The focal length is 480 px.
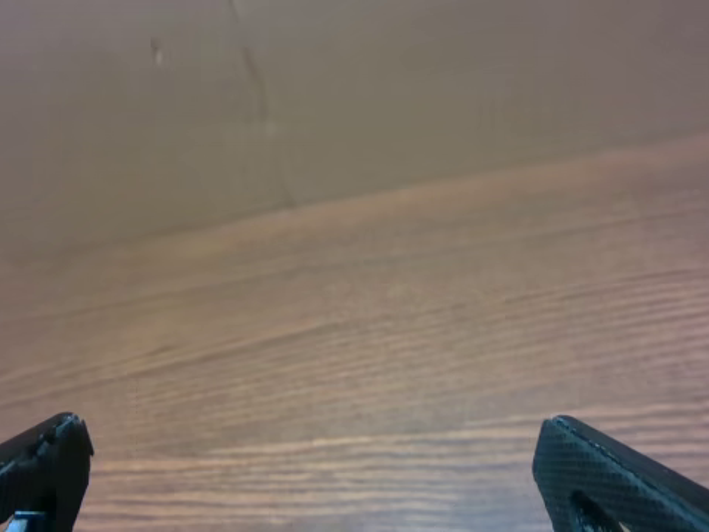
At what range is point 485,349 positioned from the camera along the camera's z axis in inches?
14.28

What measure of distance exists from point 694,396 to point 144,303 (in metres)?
0.479

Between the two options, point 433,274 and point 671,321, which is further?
point 433,274

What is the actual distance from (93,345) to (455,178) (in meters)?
0.462

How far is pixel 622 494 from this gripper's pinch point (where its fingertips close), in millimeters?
52

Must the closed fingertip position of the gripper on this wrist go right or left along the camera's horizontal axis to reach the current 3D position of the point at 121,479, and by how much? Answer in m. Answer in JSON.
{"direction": "left", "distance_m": 0.152}

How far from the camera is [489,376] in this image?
340 millimetres

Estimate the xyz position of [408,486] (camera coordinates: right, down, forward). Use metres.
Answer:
(0.031, 0.128, 0.281)

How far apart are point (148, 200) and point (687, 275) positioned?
0.592m

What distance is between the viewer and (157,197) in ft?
2.051

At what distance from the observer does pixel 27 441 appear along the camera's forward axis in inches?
2.85

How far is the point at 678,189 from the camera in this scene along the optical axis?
1.622 ft

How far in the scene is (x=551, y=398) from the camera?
1.038ft

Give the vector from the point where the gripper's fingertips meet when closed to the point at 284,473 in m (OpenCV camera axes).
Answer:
(-0.036, 0.098, 0.208)

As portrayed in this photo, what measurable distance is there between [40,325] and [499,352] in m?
0.484

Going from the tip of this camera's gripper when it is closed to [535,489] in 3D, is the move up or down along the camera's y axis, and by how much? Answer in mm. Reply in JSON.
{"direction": "down", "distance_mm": 87}

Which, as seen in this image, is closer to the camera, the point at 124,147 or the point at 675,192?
the point at 675,192

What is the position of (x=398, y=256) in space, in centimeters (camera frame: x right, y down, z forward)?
(4.3, -1.0, 49.1)

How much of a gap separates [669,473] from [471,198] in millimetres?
514

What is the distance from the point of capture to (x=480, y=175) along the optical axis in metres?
0.611

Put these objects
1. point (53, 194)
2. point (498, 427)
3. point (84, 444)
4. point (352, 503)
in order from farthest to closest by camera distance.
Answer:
point (53, 194), point (498, 427), point (352, 503), point (84, 444)

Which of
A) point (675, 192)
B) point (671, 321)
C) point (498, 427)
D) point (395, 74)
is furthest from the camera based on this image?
point (395, 74)

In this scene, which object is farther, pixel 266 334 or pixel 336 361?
pixel 266 334

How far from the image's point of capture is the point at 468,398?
1.074 feet

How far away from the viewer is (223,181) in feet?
2.019

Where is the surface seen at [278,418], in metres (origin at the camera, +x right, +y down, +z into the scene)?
(-0.055, 0.110, 0.340)

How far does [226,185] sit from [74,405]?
331mm
